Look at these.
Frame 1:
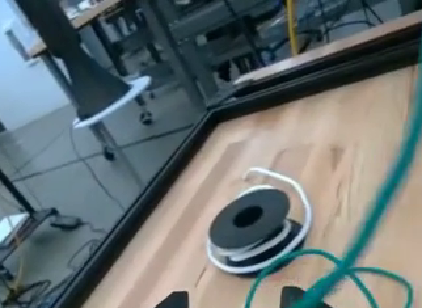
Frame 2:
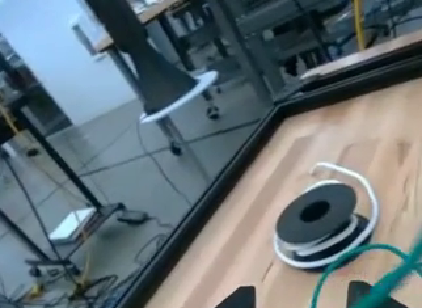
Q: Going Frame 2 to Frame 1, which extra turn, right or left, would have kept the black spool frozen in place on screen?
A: Left.
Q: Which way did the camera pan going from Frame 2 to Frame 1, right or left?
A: Right.
